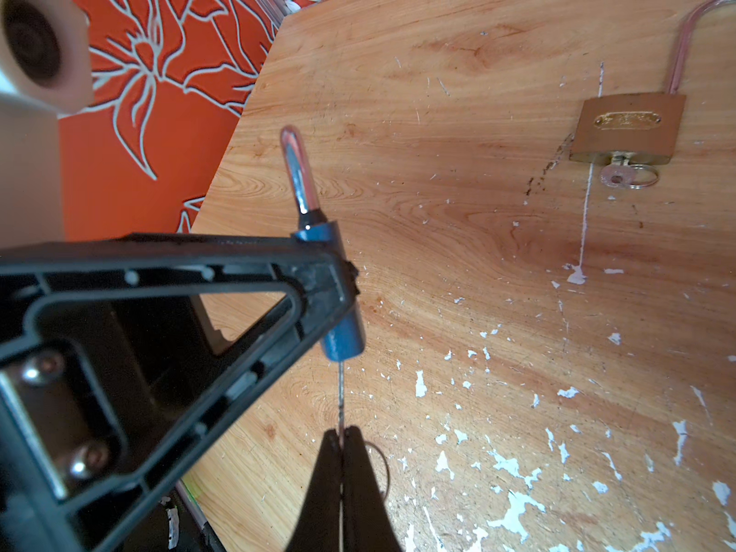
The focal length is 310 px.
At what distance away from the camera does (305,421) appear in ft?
1.023

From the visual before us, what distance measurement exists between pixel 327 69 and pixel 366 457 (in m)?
0.519

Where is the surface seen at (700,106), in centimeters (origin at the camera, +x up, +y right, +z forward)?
(11.0, 22.9, 23.2)

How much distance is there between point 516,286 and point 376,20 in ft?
1.349

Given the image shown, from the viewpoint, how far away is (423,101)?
1.163ft

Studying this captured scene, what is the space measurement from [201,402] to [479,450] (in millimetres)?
223

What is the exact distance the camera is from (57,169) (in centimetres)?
9.7

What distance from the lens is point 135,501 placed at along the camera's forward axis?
6.6 centimetres

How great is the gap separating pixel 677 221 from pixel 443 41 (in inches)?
11.42

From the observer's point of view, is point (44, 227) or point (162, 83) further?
point (162, 83)

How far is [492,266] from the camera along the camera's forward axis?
0.267 m

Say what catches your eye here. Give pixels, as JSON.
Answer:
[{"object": "thin silver key", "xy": [340, 397]}]

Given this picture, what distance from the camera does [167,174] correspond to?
53.2 cm

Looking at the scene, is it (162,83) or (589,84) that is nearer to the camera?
(589,84)

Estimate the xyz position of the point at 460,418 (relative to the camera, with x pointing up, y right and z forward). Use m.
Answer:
(-0.102, 0.069, 0.248)

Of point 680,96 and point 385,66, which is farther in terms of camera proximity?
point 385,66

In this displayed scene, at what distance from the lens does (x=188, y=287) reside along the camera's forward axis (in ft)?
0.218

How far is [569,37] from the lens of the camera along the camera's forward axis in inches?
11.46
